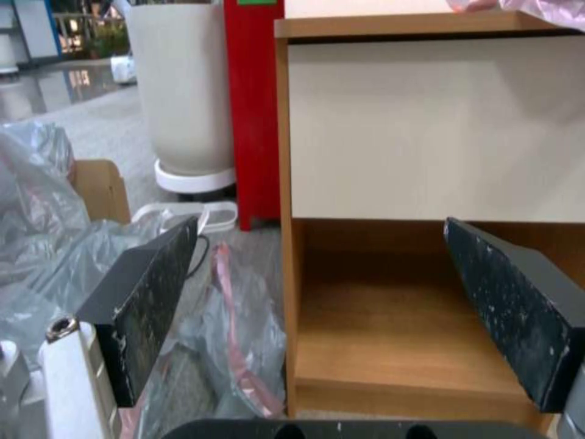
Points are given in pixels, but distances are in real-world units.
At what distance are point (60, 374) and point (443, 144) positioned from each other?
340 millimetres

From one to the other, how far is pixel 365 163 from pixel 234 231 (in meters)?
0.640

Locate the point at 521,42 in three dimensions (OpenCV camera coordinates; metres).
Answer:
(0.213, -0.123, 0.274)

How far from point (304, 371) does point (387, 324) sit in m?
0.169

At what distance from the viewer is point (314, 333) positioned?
0.515 meters

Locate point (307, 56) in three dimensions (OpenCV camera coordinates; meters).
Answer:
(0.015, -0.122, 0.297)

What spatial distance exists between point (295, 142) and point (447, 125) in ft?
0.525

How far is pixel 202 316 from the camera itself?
0.542m

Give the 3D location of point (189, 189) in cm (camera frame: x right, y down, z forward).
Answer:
(-34.0, -7.2, 98.3)

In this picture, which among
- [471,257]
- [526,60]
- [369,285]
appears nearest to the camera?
[471,257]

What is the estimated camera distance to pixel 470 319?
0.530 metres

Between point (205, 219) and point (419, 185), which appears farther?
point (205, 219)

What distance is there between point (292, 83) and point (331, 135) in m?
0.058

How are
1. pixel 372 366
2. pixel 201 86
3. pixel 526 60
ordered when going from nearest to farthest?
pixel 526 60 < pixel 372 366 < pixel 201 86

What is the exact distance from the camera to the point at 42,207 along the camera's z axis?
552 millimetres

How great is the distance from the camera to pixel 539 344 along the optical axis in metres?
0.078

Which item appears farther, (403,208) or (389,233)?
(389,233)

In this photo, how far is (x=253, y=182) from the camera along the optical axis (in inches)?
34.31

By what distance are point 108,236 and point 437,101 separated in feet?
1.781

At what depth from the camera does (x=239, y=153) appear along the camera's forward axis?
84.2 centimetres

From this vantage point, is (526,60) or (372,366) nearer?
(526,60)

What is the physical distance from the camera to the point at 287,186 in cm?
34.9

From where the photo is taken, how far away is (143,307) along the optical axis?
0.279 ft
